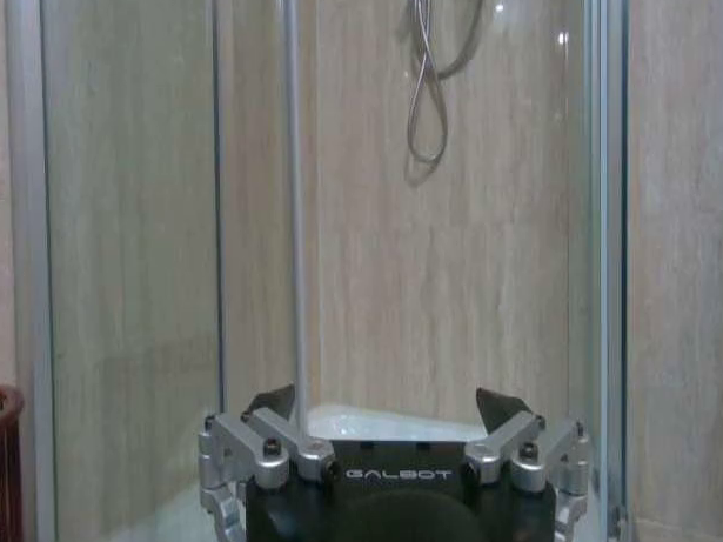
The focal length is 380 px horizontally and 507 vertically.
Input: Which object has the greater depth, the point at (487, 122) or the point at (342, 288)?
Output: the point at (342, 288)
Input: Which object has the greater depth, the point at (268, 356) or the point at (39, 64)?
Output: the point at (268, 356)
Input: Which object has the greater depth, the point at (112, 435) or the point at (694, 314)?
Output: the point at (694, 314)
Input: Please tell me the depth of the point at (474, 249) as seen from the camera.
Output: 45.3 inches
Input: Work out how far the point at (112, 435) is from the point at (694, 314).
Output: 50.5 inches
Input: I'd like to know the distance between the point at (342, 288) and the point at (39, 64).
Output: 34.9 inches
